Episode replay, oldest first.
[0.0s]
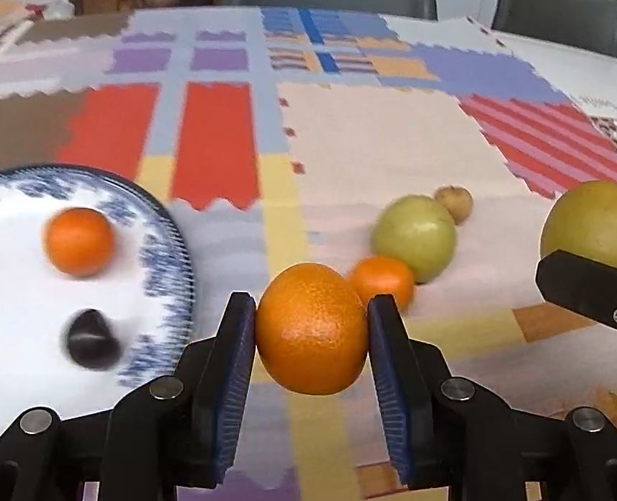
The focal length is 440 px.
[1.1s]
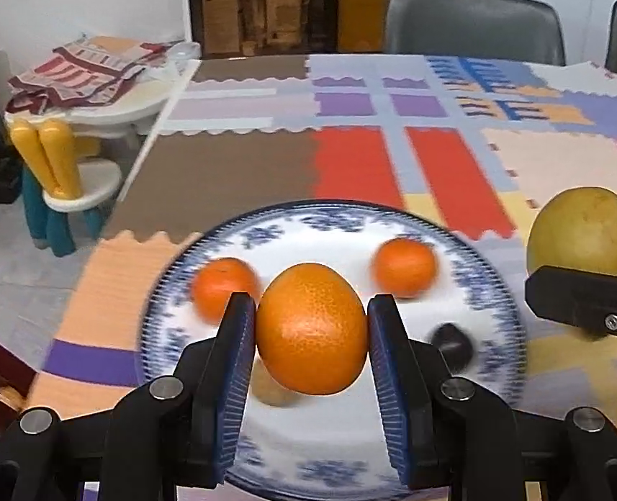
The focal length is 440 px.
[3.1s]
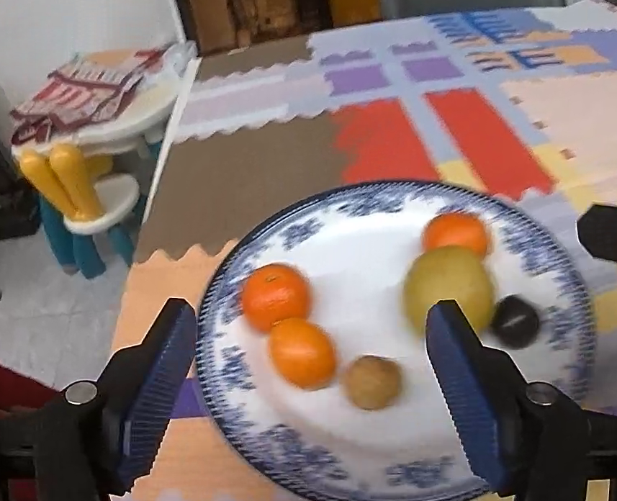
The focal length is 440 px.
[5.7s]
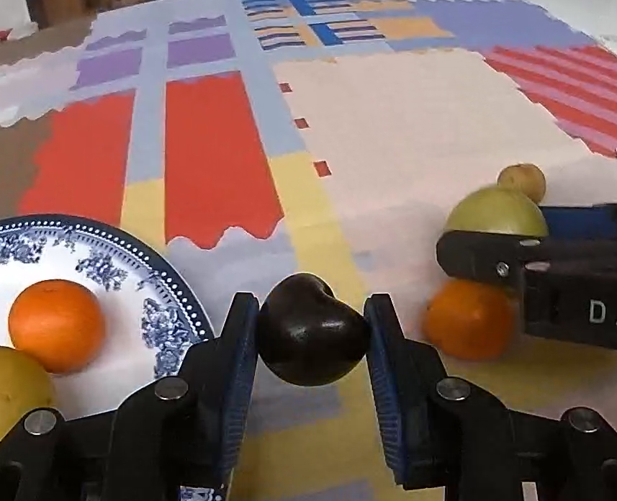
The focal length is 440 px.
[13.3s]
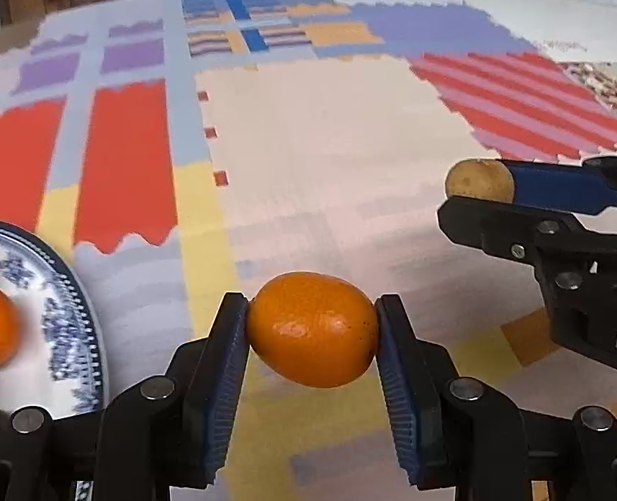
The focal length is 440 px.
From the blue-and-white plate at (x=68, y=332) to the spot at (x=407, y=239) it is 6.9 in.
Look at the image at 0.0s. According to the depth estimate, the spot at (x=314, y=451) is 7.1 in from the camera.
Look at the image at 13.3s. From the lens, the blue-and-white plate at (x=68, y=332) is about 6.8 in away.
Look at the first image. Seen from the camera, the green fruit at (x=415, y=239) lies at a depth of 9.0 in.
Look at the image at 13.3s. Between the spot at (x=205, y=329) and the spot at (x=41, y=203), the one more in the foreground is the spot at (x=205, y=329).
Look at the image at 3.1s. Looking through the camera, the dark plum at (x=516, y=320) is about 7.9 in away.
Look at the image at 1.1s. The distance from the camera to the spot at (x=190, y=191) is 14.1 in.
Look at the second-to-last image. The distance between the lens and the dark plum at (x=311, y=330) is 4.2 in.
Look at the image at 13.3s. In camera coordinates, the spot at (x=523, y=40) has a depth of 17.5 in.
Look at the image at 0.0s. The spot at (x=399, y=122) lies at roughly 15.0 in from the camera.
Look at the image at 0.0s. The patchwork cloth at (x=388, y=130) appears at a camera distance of 14.5 in.
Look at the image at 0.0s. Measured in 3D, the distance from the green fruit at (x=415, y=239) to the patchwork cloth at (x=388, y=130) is 6.7 in.
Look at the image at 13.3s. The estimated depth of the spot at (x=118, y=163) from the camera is 10.3 in.
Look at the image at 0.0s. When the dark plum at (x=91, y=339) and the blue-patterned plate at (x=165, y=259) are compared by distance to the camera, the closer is the dark plum.
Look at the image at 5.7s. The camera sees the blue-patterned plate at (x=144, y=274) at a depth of 7.2 in.
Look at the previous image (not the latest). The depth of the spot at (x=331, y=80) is 12.4 in.
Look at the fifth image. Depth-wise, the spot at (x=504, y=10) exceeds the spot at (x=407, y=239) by 11.3 in.
